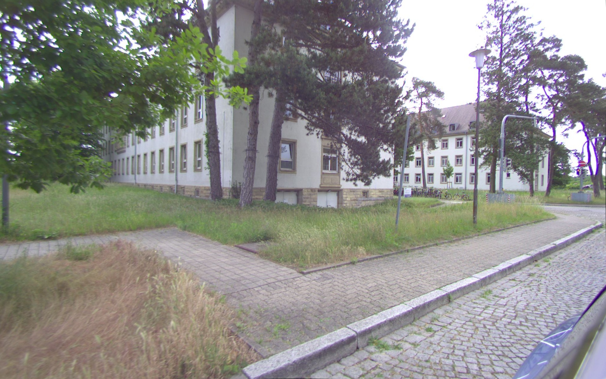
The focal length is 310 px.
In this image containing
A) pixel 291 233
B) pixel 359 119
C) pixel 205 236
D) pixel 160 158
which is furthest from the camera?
pixel 160 158

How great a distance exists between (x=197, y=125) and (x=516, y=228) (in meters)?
19.9

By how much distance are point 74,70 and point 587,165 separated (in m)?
46.5

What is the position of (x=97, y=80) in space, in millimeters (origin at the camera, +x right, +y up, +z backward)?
(-2098, 1057, -3263)

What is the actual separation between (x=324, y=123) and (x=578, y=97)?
124 ft

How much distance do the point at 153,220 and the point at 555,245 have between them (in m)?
10.7

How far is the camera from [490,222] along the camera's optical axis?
1022cm

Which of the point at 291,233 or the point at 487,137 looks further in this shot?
the point at 487,137

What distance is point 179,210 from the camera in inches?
463

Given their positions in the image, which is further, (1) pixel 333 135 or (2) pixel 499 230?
(1) pixel 333 135

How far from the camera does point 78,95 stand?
3303mm

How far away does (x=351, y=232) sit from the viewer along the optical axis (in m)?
6.68

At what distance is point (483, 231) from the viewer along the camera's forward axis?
9155 millimetres

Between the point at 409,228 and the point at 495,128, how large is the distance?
33.2m

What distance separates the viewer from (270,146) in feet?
51.5

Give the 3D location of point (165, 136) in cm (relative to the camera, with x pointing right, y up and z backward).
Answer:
(-1201, 427, -2827)

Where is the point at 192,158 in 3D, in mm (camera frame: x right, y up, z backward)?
(-7909, 1958, -23311)

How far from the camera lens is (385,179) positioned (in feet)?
93.2

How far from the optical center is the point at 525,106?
3316cm

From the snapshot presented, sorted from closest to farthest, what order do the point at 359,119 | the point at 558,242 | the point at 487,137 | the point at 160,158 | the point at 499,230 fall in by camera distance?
1. the point at 558,242
2. the point at 499,230
3. the point at 359,119
4. the point at 160,158
5. the point at 487,137

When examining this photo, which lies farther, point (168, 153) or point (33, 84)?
point (168, 153)

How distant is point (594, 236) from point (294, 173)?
1529 centimetres

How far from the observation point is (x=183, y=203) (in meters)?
14.4
